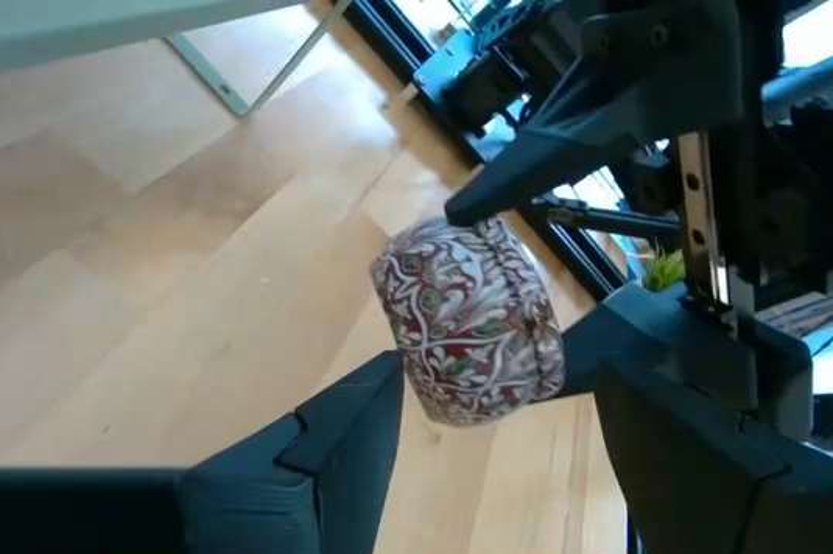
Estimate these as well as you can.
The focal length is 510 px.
Alignment to the red-and-white patterned round bowl seen at x=470, y=318, two components please: lateral and vertical. (Unit: cm)

left: 0.5 centimetres, up: 0.5 centimetres

What is the remaining forward travel for the fingers to reach the red-and-white patterned round bowl seen at x=470, y=318? (Unit: cm)

about 1.9 centimetres

